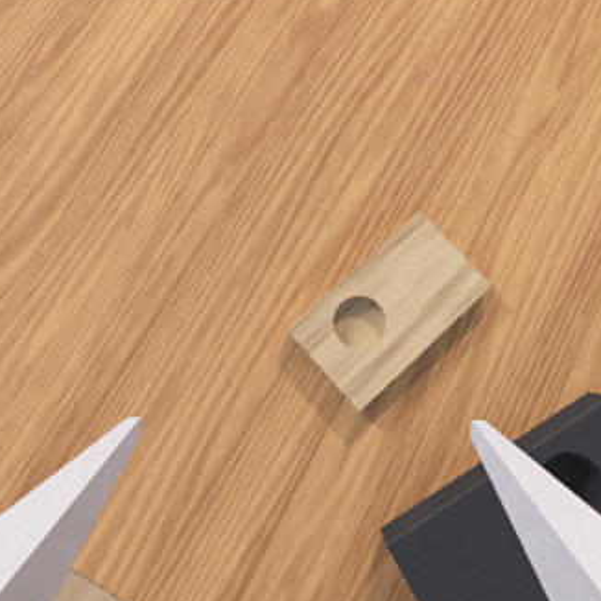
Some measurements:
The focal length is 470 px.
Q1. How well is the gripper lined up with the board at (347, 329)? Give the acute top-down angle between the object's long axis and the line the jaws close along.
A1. 43 degrees

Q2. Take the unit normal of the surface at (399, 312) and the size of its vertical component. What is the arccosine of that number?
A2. 0 degrees

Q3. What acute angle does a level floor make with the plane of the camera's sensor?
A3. 7 degrees

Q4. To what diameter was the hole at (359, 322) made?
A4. 1 inch

